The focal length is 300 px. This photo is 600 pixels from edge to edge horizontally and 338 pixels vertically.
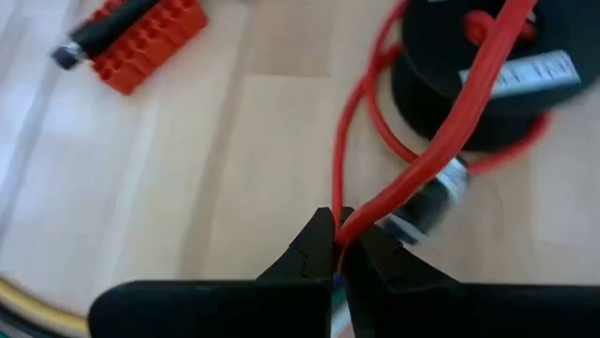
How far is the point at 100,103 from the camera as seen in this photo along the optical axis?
0.556 feet

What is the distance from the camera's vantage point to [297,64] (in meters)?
0.152

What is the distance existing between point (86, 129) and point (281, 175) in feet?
0.382

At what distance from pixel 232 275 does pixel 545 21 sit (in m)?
0.163

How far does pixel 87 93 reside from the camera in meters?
0.173

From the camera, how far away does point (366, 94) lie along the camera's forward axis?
140 mm

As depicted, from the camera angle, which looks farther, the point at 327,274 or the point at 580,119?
the point at 580,119

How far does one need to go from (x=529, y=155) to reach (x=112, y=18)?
0.675 ft

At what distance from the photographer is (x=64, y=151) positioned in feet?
0.544

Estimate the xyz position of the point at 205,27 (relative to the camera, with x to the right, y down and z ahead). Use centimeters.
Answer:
(-5.4, -8.1, 16.9)

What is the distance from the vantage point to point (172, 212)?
0.145 meters

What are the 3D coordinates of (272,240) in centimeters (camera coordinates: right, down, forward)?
(-1.3, 3.0, 13.3)

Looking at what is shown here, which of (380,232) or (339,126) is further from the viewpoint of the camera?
(339,126)

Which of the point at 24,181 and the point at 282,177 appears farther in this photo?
the point at 24,181

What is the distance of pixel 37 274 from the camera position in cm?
15.0

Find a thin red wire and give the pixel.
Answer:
(441, 160)

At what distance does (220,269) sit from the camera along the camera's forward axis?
0.439ft

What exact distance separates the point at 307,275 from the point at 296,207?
2.94 inches
